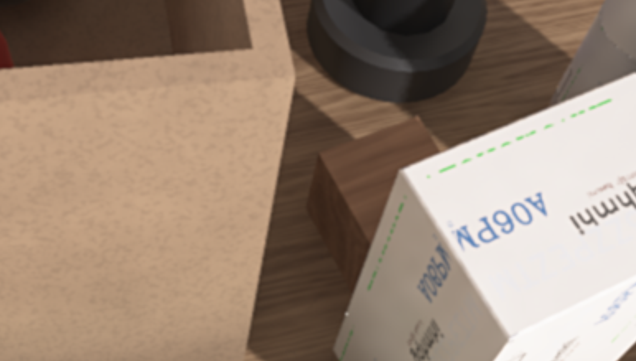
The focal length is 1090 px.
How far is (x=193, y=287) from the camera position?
1.247 feet

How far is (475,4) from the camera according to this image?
540 mm

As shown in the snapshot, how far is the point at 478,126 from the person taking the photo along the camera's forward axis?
54.7 centimetres

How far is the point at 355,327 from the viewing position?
440 mm

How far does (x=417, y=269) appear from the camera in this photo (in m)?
0.361

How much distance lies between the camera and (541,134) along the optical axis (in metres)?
0.357

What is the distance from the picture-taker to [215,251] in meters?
0.358

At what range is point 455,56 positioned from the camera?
1.724ft

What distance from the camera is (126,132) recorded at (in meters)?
0.286
